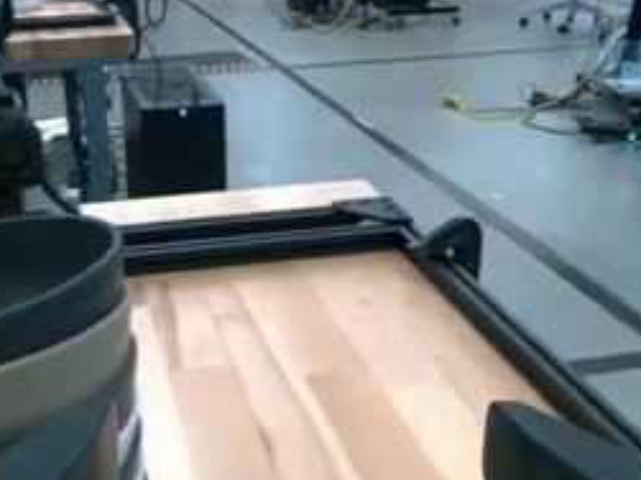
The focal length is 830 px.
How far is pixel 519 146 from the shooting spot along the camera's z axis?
3.769m

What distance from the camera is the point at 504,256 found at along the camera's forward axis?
2.719 metres

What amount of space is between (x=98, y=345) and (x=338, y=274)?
461 mm

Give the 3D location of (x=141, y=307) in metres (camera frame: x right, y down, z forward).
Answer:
(-0.149, 0.056, 0.667)

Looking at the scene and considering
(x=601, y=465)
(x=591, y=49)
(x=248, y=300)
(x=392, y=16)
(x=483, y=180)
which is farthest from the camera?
(x=392, y=16)

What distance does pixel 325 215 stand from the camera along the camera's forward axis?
0.821 m

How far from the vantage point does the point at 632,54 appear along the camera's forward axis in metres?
4.069

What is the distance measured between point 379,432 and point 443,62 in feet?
15.293

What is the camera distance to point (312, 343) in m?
0.626

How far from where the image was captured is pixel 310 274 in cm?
73.9

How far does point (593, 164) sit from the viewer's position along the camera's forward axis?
3575 mm

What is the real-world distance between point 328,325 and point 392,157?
296.0cm

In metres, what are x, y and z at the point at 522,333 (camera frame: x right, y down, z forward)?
(0.145, 0.069, 0.622)

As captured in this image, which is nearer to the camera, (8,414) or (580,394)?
(8,414)

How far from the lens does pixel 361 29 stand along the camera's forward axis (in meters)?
5.637

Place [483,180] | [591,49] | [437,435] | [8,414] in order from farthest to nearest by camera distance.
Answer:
[591,49]
[483,180]
[437,435]
[8,414]

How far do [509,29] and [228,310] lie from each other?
5328 millimetres

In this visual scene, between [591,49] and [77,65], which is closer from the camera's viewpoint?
[77,65]

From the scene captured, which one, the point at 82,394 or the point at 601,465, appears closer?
the point at 601,465

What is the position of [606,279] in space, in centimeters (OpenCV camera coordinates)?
(84.4, 12.6, 259.4)

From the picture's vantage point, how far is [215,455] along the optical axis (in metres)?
0.496

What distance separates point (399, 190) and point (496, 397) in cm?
267.6

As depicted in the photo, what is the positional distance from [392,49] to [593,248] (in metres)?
2.750
